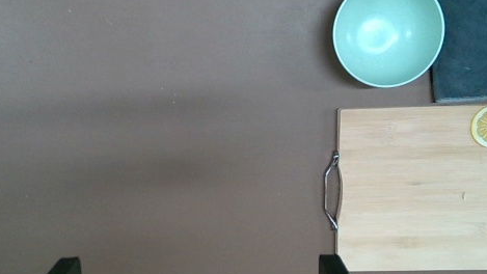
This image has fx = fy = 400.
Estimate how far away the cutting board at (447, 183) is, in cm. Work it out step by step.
Actual span ≈ 23.6 cm
Endpoints: (447, 106), (448, 269)
Apparent span = √((448 − 447)² + (269 − 106)²) = 163 px
Distance from the camera = focal length × actual span ÷ apparent span = 400 × 23.6 ÷ 163 = 57.9 cm
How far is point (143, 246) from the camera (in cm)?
59.4
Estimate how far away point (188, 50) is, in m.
0.546
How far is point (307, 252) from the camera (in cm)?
58.5
